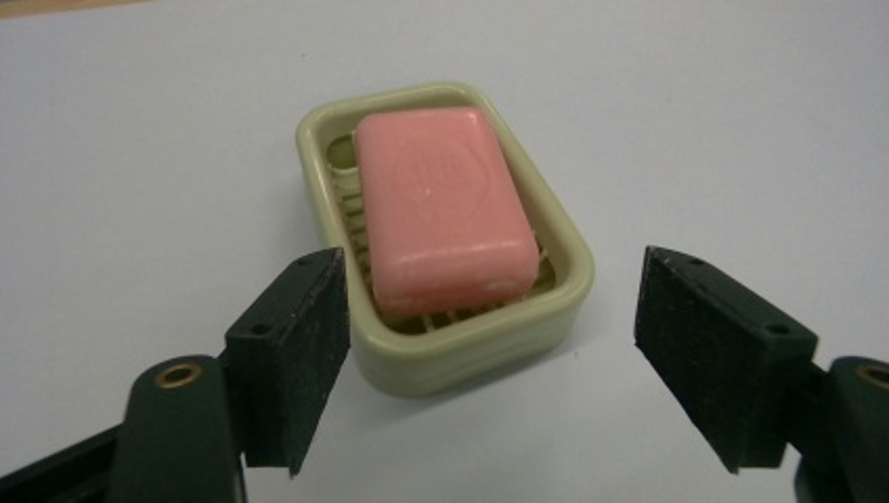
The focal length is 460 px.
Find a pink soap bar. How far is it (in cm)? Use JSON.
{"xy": [451, 246], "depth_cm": 14.3}
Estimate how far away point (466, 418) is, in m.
0.155
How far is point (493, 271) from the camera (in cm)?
14.4
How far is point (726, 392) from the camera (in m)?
0.075
